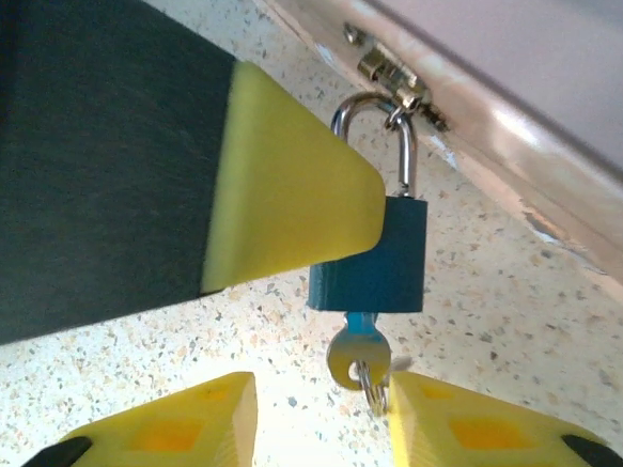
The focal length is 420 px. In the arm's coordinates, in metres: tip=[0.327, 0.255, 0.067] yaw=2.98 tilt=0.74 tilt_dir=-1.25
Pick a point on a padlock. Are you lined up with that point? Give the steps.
Padlock: at (379, 280)
Where the gripper would land if lowered vertically: (345, 382)
Gap right in the image: about 0.012 m
Gap up in the image: about 0.024 m
Image right, in the arm's axes = (cos(yaw), sin(yaw)) = (cos(2.98), sin(2.98)) = (-0.987, 0.161)
Image up, in the arm's axes = (-sin(yaw), cos(yaw)) = (-0.161, -0.987)
Move = gap right * image right + gap up * image up = 0.012 * (-0.987, 0.161) + 0.024 * (-0.161, -0.987) = (-0.016, -0.022) m
New position = tip + move = (0.327, 0.255) + (-0.016, -0.022) = (0.311, 0.233) m
Distance to move = sqrt((-0.016)^2 + (-0.022)^2) = 0.027 m
Lined up (within 0.02 m)? 0.027 >= 0.02, so no
